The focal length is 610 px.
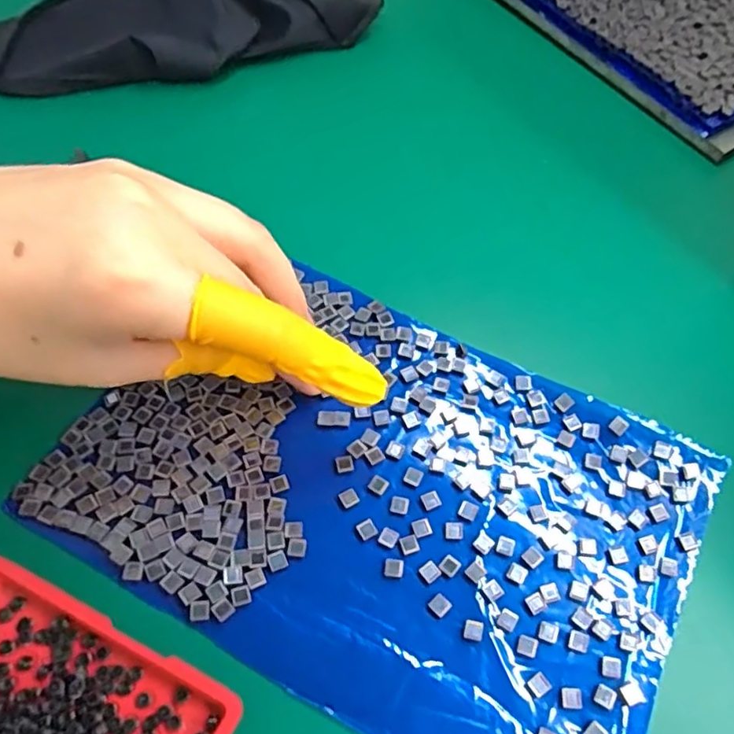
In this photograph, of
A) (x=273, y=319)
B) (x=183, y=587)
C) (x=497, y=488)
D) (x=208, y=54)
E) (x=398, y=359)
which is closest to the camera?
(x=273, y=319)

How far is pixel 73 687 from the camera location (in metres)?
0.184

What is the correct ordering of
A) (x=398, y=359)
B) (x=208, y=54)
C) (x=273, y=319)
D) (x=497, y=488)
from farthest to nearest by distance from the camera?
1. (x=208, y=54)
2. (x=398, y=359)
3. (x=497, y=488)
4. (x=273, y=319)

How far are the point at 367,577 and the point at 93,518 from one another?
99mm

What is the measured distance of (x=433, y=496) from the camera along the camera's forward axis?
0.723 ft

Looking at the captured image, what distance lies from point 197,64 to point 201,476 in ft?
0.776

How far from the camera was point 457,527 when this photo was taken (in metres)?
0.213

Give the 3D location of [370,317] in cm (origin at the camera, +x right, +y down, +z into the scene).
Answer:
(0.2, -2.0, 26.5)

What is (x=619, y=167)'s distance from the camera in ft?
1.366

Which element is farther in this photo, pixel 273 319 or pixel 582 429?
pixel 582 429

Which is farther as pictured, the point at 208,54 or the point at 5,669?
the point at 208,54

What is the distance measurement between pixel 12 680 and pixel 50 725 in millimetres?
22

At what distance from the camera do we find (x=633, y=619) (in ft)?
0.640

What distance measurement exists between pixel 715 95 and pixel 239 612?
0.357m

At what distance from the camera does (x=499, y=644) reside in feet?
0.630

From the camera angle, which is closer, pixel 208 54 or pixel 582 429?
pixel 582 429

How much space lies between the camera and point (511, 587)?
20.3 cm

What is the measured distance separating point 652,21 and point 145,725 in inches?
17.28

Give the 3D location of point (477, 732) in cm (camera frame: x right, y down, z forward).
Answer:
(3.5, 11.6, 17.7)

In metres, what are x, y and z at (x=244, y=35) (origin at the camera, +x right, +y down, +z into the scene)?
(-0.064, -0.174, 0.351)

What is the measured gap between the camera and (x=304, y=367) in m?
0.187

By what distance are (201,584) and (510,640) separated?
0.107 meters

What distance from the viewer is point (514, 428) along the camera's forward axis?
0.237m
